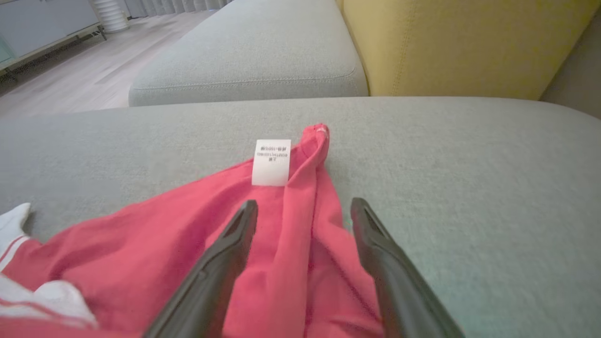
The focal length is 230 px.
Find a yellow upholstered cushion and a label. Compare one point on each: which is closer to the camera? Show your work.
Yellow upholstered cushion: pixel (460, 42), depth ≈ 35.2 cm
Label: pixel (272, 162), depth ≈ 16.1 cm
Depths: 16.1 < 35.2
Closer: label
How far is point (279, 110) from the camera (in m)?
0.301
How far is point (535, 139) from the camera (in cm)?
23.6
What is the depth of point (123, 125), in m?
0.302
